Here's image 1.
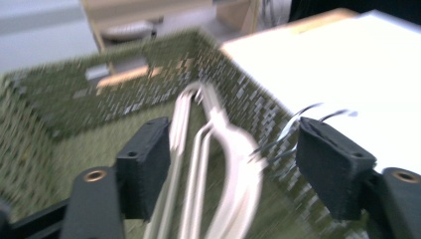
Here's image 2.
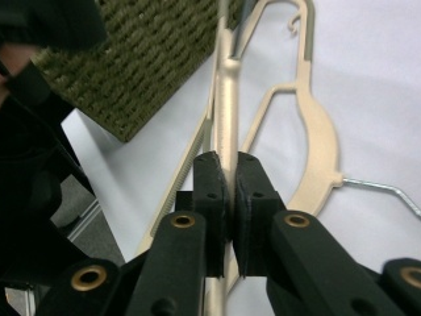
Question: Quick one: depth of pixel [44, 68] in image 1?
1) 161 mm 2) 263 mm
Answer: 2

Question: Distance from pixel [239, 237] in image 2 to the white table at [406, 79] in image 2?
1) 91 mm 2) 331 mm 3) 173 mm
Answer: 3

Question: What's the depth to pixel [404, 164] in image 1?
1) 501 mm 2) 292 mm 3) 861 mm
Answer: 2

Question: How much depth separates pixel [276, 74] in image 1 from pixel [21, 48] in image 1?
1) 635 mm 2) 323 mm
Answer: 1

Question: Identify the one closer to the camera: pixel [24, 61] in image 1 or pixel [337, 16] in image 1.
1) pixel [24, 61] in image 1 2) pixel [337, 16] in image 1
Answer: 2

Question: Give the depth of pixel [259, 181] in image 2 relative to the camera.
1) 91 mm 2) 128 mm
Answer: 1

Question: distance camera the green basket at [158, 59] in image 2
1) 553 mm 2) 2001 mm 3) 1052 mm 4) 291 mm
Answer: 4

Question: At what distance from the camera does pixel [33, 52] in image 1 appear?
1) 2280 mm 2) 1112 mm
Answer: 2

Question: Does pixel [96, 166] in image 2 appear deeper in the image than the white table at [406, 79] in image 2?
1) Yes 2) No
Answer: 1

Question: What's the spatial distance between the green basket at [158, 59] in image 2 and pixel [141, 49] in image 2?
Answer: 21 mm

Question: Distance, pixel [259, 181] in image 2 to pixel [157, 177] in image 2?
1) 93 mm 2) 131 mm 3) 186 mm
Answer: 3

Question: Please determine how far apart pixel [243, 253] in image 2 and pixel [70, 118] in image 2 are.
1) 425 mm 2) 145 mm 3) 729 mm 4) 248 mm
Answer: 1

